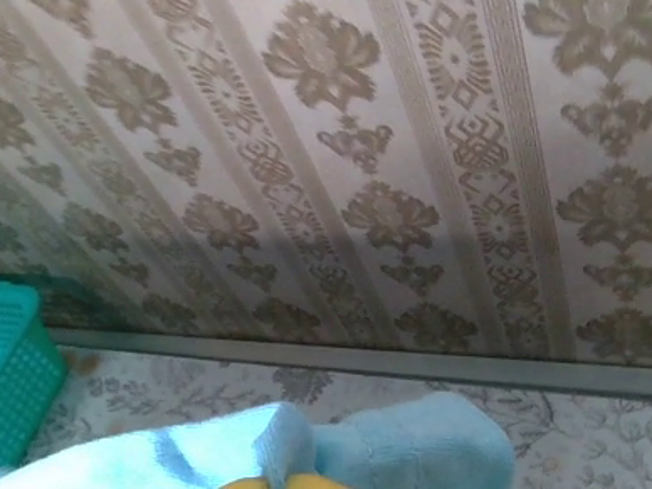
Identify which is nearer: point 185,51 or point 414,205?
point 185,51

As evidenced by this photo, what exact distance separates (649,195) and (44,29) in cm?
37.2

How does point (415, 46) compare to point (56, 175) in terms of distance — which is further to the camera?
point (56, 175)

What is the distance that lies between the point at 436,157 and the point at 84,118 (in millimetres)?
247

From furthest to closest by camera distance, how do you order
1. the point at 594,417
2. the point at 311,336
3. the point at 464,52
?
the point at 311,336 > the point at 594,417 > the point at 464,52

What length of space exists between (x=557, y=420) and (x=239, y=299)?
11.29 inches

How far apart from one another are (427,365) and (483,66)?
0.29m

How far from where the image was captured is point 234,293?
1.969ft

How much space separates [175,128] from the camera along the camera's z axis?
0.44 metres

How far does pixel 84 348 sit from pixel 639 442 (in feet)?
1.80

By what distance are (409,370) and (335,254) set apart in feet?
0.42

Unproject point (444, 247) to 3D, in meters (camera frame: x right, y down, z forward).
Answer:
(0.081, 0.003, 0.466)

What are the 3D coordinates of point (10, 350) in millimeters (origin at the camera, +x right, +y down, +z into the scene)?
(-301, 101, 600)

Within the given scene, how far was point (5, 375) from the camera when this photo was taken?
600 millimetres

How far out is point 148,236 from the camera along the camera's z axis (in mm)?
563

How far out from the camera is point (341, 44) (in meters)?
0.35

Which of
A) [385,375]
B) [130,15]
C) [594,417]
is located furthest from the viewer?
[385,375]

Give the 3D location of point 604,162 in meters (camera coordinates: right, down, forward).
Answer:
(0.150, -0.044, 0.370)

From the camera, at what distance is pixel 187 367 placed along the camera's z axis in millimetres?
648

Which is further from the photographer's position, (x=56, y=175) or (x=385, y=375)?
(x=385, y=375)

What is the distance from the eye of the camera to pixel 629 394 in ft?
1.61

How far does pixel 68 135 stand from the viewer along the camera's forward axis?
0.48m

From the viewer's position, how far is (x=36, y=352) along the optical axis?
63.7 centimetres
